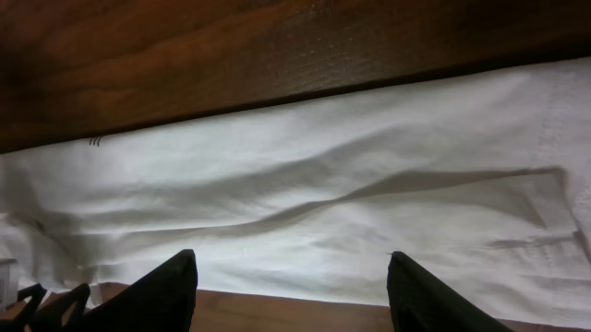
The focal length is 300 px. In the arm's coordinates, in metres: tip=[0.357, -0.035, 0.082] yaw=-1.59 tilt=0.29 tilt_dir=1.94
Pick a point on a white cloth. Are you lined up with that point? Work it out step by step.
White cloth: at (431, 170)
Going straight down, the gripper lands at: (337, 145)
Gap right in the picture ≈ 0.051 m
Gap up in the picture ≈ -0.006 m
Picture right, in the arm's axes = (cos(yaw), sin(yaw)) = (cos(-1.59), sin(-1.59)) = (-0.019, -1.000)
Picture up, in the arm's axes = (-sin(yaw), cos(yaw)) = (1.000, -0.019)
Move = gap right × picture right + gap up × picture up = 0.051 × (-0.019, -1.000) + (-0.006) × (1.000, -0.019) = (-0.007, -0.051) m
Goal = tip + move = (0.357, -0.035) + (-0.007, -0.051) = (0.350, -0.086) m
Distance to move = √((-0.007)² + (-0.051)²) = 0.051 m
Lined up (within 0.02 m)? 0.051 ≥ 0.02, so no
